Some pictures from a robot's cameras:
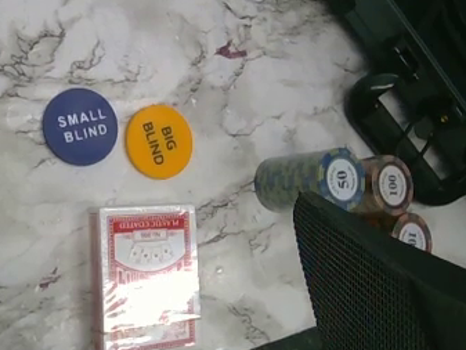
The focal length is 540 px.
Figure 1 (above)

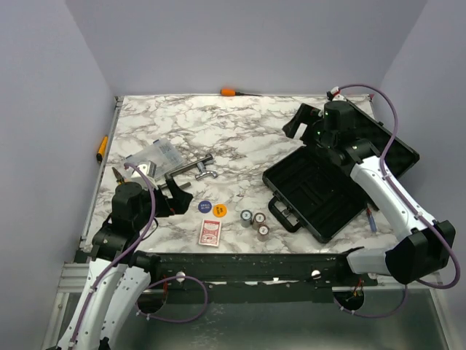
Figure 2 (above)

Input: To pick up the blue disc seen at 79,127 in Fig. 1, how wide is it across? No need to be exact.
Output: 2 inches
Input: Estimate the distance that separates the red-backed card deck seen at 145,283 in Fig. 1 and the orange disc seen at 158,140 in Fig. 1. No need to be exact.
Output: 4 inches
